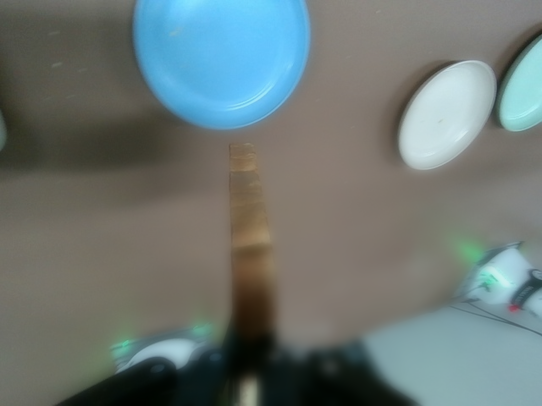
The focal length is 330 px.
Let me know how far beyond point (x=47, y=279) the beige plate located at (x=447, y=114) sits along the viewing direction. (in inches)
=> 3.9 inches
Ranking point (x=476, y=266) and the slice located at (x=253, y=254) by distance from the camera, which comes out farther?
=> Point (x=476, y=266)
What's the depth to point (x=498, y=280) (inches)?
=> 39.8 inches
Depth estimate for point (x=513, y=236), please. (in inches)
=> 40.1 inches
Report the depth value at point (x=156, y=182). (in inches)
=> 18.3 inches
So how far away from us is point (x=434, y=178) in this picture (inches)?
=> 27.4 inches
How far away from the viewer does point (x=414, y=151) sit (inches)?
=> 23.9 inches
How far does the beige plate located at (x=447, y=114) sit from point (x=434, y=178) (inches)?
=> 6.1 inches
